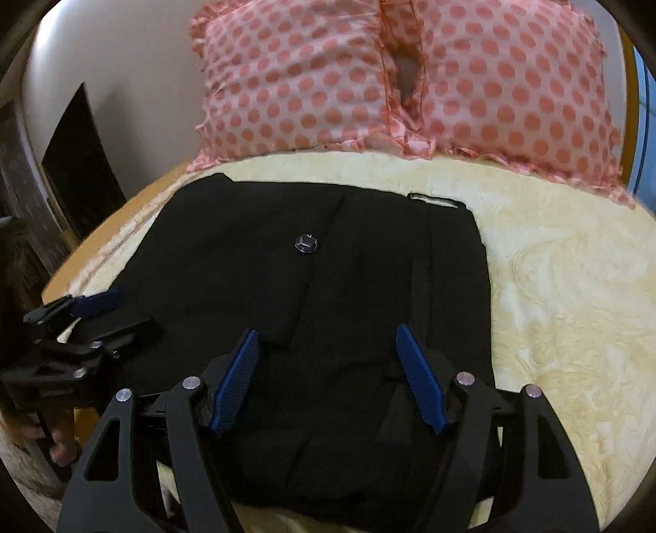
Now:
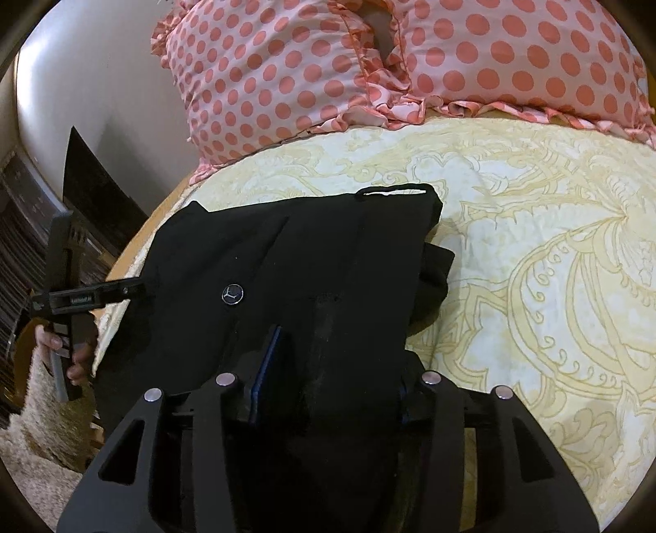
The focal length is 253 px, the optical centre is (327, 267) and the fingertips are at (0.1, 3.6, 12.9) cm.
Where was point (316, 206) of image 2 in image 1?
[369, 195]
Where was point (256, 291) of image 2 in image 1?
[331, 247]
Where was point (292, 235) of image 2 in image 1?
[354, 211]
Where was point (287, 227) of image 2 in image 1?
[346, 204]
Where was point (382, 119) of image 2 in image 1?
[400, 149]
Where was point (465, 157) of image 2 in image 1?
[469, 188]
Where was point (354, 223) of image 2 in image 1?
[415, 215]
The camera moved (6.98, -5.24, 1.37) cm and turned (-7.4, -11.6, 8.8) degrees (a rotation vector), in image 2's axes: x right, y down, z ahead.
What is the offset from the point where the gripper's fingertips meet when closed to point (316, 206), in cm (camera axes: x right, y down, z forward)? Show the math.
Match in image 1: (369, 195)
Lens distortion: small
Corrected for the turn = (369, 195) rotated by (7.4, 11.6, -8.8) degrees = (412, 143)
Parallax in x = 412 − 316 = 96 px
Pixels from centre = 412 − 327 = 85 px
Depth = (focal length × move right − pixels from centre × move ahead) ÷ parallax = (253 × 6.98 − 85 × 1.37) ÷ 96 = (1765.94 − 116.45) ÷ 96 = 1649.49 ÷ 96 = 17.2 cm
Right of the camera = (x − centre x) × depth ÷ focal length = (316 − 327) × 17.2 ÷ 253 = -0.7 cm
Down from the camera = (y − centre y) × depth ÷ focal length = (206 − 267) × 17.2 ÷ 253 = -4.1 cm
Offset = (right, down, depth) − fingertips = (-0.7, -4.1, 17.2) − (0.1, 3.6, 12.9) = (-0.8, -7.7, 4.3) cm
Between the fingers? no
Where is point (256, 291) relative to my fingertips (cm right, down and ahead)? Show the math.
Match in image 1: (331, 247)
Lens distortion: small
Corrected for the turn = (331, 247) rotated by (7.4, 11.6, -8.8) degrees = (378, 208)
Parallax in x = 378 − 256 = 122 px
Pixels from centre = 378 − 327 = 51 px
Depth = (focal length × move right − pixels from centre × move ahead) ÷ parallax = (253 × 6.98 − 51 × 1.37) ÷ 122 = (1765.94 − 69.87) ÷ 122 = 1696.07 ÷ 122 = 13.9 cm
Right of the camera = (x − centre x) × depth ÷ focal length = (256 − 327) × 13.9 ÷ 253 = -3.9 cm
Down from the camera = (y − centre y) × depth ÷ focal length = (291 − 267) × 13.9 ÷ 253 = 1.3 cm
Offset = (right, down, depth) − fingertips = (-3.9, 1.3, 13.9) − (0.1, 3.6, 12.9) = (-4.0, -2.3, 1.0) cm
Between the fingers? no
